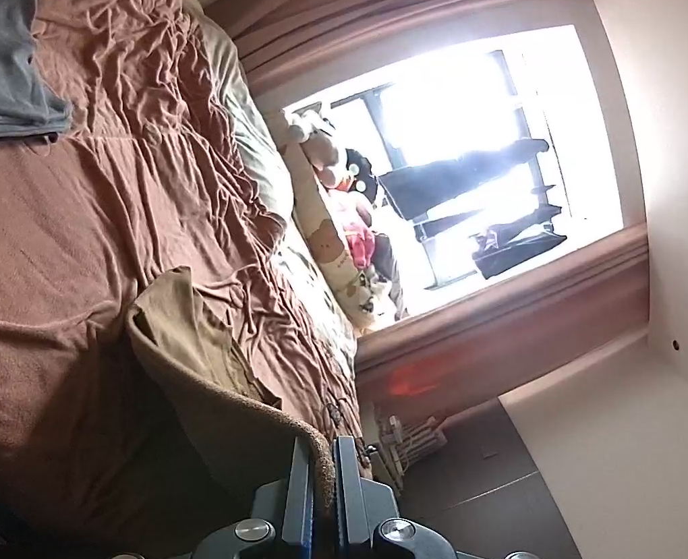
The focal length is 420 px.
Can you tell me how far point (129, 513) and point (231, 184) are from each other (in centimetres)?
97.1

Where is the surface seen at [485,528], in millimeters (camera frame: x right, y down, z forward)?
(746, 1225, 1735)

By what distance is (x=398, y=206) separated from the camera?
8.231 ft

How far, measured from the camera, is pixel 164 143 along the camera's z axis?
0.78 meters

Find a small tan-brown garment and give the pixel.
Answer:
(209, 363)

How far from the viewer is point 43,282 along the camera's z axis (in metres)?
0.33

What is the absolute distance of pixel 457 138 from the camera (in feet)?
8.99

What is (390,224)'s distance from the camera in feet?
8.99

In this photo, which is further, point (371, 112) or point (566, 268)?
point (371, 112)

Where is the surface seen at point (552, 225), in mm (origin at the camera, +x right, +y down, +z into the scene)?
(1447, -414, 2620)

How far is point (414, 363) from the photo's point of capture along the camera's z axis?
7.475ft

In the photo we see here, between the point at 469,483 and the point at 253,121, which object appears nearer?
the point at 253,121

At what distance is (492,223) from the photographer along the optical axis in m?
2.65

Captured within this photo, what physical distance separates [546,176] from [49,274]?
290.3 cm

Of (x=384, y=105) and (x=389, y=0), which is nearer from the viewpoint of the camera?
(x=389, y=0)

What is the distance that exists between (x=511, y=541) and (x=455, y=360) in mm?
1065

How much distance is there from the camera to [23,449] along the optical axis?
0.752 ft

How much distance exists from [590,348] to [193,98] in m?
2.63
